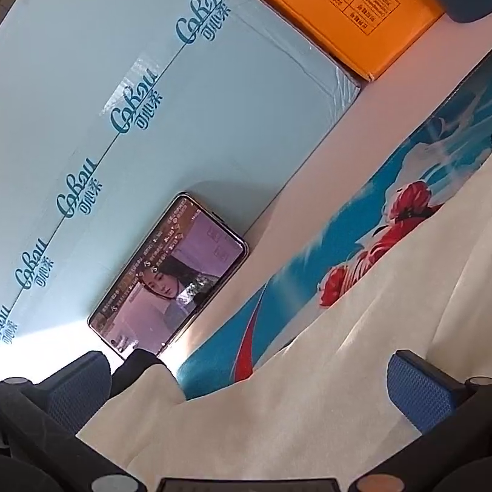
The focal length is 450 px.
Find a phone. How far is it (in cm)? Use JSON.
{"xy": [189, 255], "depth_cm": 37.4}
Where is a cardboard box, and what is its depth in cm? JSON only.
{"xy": [135, 77], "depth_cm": 33.0}
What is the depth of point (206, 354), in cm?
32.3
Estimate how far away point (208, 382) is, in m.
0.296
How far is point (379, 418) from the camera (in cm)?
15.3
